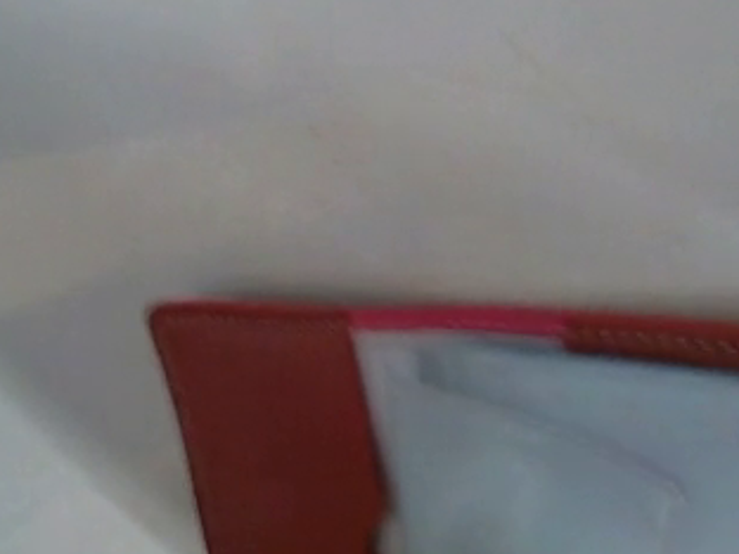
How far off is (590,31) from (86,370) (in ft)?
0.605

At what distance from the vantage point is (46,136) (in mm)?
241

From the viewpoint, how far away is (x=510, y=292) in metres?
0.151

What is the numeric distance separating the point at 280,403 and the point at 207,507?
4.9 cm

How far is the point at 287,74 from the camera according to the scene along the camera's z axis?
0.565 ft

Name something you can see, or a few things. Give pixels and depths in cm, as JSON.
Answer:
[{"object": "card holder", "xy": [278, 472], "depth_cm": 20.4}]

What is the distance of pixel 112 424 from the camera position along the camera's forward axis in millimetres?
261

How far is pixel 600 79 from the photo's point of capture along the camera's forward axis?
130mm

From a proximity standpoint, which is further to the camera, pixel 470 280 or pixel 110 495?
pixel 110 495

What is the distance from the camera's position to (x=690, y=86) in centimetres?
12.2

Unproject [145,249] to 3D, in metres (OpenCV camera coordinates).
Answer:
(-0.053, -0.006, 0.223)

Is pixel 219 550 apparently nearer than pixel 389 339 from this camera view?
No

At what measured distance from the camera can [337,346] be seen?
0.179 metres

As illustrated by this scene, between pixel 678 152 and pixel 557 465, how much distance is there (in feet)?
0.184

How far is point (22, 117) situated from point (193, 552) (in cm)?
12.5

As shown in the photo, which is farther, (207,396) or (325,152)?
(207,396)

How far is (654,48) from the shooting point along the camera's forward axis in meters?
0.123

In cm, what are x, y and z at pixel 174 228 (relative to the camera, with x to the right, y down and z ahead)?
(-4.4, -1.1, 21.2)
